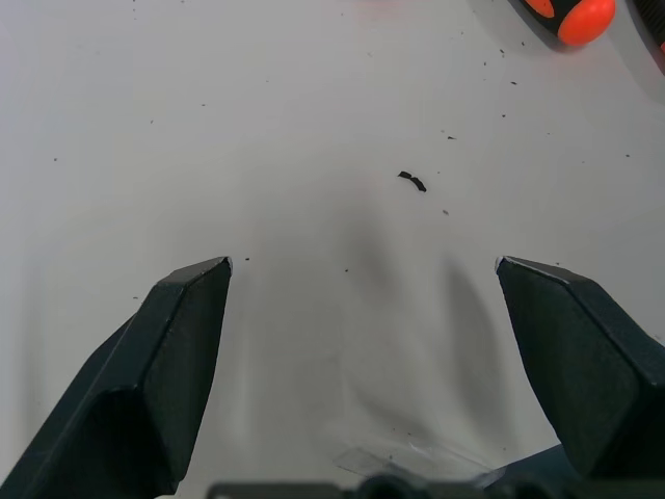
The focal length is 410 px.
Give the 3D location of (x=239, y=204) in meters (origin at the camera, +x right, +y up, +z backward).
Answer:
(-0.031, 0.015, -0.138)

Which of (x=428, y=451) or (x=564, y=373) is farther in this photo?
(x=428, y=451)

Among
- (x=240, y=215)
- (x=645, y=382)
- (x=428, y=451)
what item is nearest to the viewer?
(x=645, y=382)

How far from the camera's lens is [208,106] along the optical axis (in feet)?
0.496

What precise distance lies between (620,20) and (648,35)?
0.043 ft

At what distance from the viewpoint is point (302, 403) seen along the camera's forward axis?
0.118 m

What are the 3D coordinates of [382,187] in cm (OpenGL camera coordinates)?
(1.7, 2.2, -14.4)

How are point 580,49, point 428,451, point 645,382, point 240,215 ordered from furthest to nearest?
point 580,49 > point 240,215 > point 428,451 > point 645,382

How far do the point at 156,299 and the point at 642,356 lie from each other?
0.258ft

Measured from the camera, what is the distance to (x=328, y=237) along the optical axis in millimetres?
136

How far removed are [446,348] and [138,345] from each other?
0.296 ft

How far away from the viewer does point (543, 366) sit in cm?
8.2

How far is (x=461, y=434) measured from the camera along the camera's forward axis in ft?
0.381

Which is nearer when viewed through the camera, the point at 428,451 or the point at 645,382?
the point at 645,382

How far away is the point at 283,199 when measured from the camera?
140mm

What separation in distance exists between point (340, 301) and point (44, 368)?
8.8 centimetres

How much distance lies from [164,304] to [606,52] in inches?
7.67

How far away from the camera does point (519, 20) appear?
6.84 inches

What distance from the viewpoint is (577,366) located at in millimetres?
71

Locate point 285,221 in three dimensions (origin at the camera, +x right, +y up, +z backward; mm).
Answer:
(-16, 9, -137)

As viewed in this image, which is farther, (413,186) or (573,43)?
(573,43)

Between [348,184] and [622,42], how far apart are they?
0.443ft

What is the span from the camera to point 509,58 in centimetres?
16.7
